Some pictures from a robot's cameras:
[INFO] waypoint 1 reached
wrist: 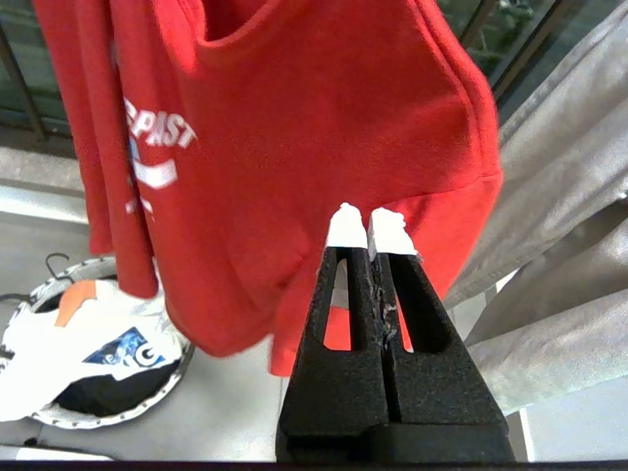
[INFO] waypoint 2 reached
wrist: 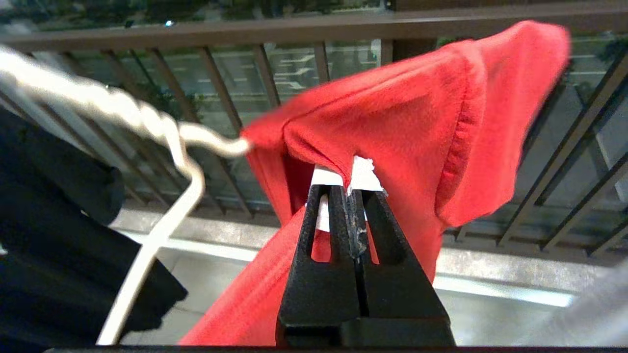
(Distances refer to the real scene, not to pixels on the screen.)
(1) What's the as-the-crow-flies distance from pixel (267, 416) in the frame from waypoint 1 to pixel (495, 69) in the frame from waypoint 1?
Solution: Around 95.6 centimetres, point to point.
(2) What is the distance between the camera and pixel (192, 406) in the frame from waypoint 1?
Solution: The camera is 101.8 centimetres from pixel (192, 406) in the frame from waypoint 1.
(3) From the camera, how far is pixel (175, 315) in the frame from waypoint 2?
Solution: Somewhere near 132.6 centimetres.
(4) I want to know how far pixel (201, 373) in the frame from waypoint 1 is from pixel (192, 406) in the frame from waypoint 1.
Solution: roughly 7.7 centimetres
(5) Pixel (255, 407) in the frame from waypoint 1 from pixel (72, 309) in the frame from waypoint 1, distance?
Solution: They're about 47.0 centimetres apart.
